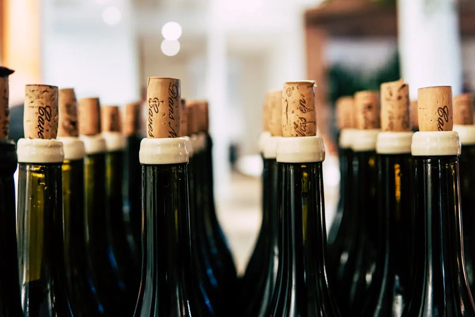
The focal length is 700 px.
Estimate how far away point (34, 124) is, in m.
0.45
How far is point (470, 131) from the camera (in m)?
0.53
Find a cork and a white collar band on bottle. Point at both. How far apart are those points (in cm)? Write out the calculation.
Cork: at (163, 107), depth ≈ 44.9 cm
White collar band on bottle: at (163, 151), depth ≈ 44.2 cm
Offset across the image ≈ 2.8 cm
Depth offset = 44.9 - 44.2 = 0.7 cm
Total distance = √(offset across the image² + depth offset²) = √(2.8² + 0.7²) = 2.9 cm
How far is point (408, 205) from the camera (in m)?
0.54
